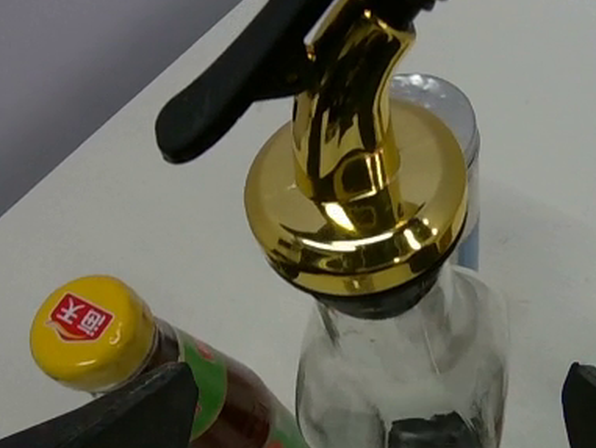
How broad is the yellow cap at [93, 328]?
3.3 cm.
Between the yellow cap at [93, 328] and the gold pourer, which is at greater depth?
The yellow cap.
